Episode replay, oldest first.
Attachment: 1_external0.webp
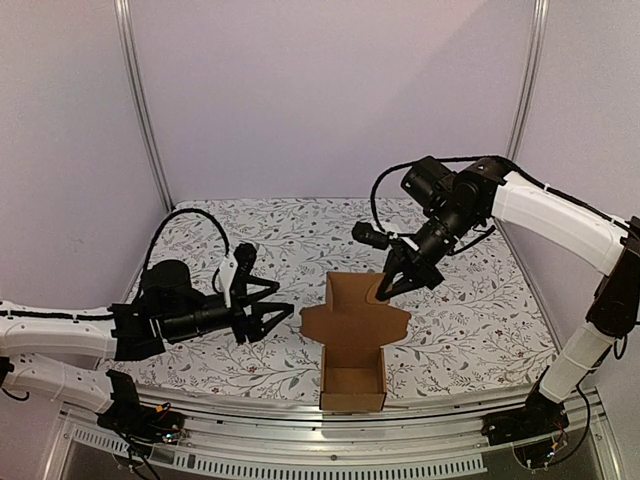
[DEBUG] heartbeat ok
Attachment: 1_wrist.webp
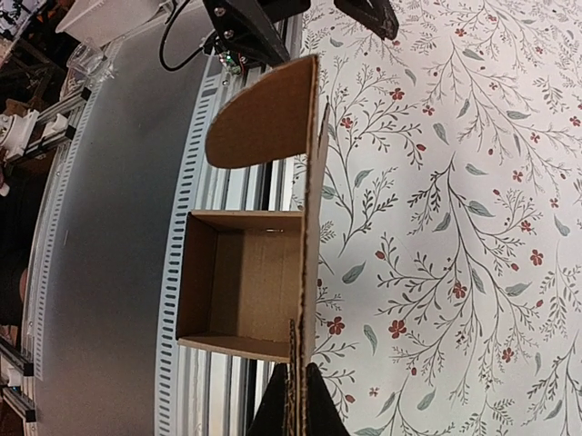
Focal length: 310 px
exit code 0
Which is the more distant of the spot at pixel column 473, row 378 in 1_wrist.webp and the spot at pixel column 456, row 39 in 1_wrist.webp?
the spot at pixel column 456, row 39 in 1_wrist.webp
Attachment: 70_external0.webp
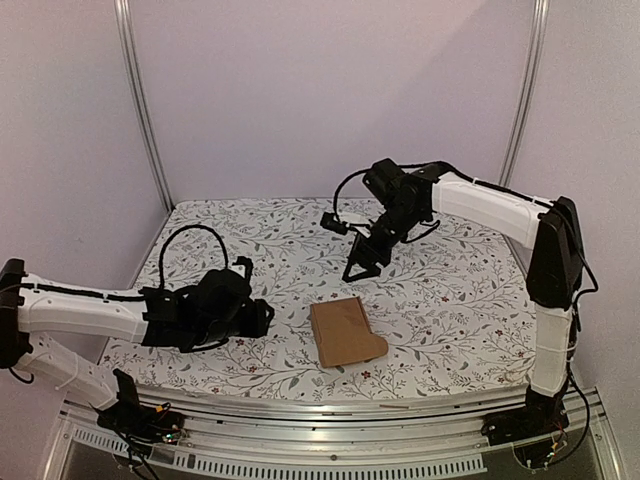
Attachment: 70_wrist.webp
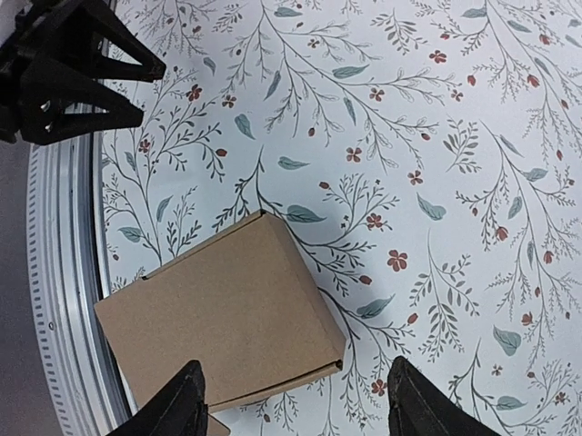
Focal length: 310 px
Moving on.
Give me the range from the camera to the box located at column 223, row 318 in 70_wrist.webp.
about 19 cm
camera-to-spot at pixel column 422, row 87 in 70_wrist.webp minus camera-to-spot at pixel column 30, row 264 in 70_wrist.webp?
about -7 cm
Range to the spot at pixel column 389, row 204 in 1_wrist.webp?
about 32 cm
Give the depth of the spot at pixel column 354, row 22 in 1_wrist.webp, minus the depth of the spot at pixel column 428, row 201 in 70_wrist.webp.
19 cm
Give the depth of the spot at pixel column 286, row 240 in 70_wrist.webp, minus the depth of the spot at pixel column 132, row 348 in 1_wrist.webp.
-17 cm
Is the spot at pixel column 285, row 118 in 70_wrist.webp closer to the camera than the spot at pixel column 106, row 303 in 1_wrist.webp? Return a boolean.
true
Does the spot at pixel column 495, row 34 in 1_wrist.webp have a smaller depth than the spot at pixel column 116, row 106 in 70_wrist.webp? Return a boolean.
false
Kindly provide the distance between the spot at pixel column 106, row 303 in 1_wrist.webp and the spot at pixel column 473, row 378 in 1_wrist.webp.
about 50 cm
